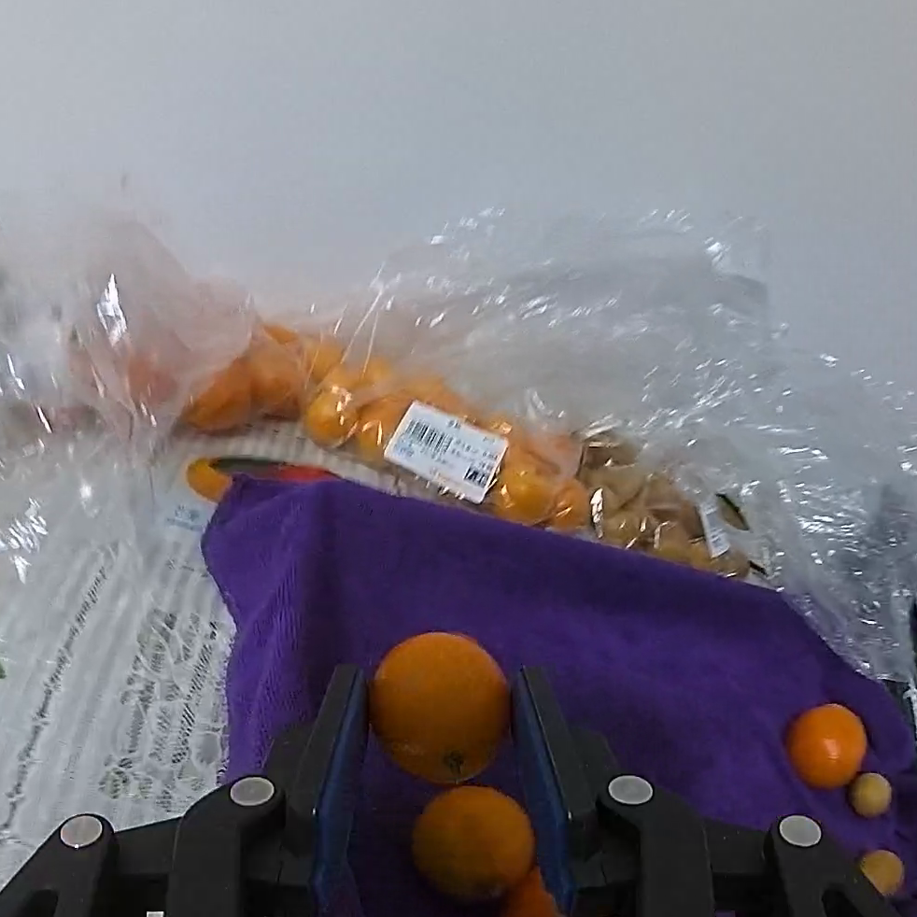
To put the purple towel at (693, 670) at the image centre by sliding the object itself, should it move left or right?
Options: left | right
left
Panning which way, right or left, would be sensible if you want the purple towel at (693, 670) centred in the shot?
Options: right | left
right
